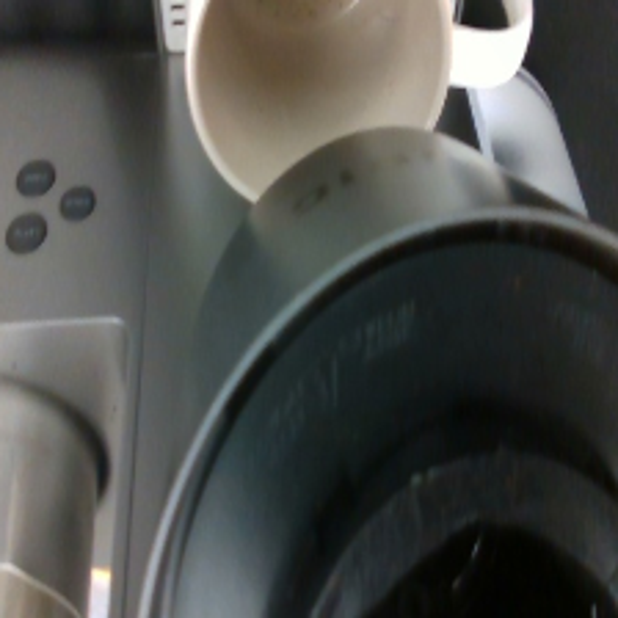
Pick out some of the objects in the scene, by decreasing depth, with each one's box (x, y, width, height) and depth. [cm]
white mug: [185, 0, 347, 201], 30.1 cm
gray device with buttons: [0, 50, 505, 568], 28.7 cm
metal cylinder: [0, 381, 97, 237], 28.0 cm

